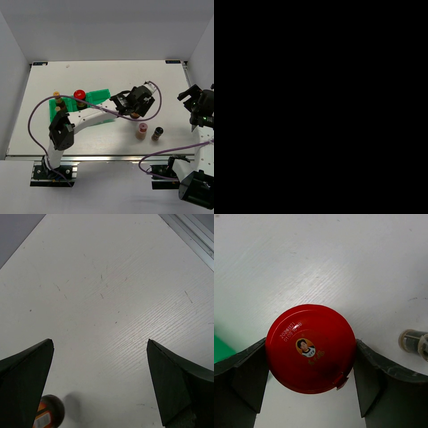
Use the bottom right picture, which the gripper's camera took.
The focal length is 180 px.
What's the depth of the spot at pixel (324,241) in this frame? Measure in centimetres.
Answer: Roughly 29.6 centimetres.
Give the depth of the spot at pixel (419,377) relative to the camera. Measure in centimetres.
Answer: Roughly 6.9 centimetres.
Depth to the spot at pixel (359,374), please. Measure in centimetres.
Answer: Roughly 12.5 centimetres.
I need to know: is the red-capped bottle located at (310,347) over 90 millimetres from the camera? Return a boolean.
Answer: True
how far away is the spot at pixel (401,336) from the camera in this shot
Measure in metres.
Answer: Roughly 0.287 metres.
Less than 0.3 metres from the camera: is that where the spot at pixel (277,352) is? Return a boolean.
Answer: True
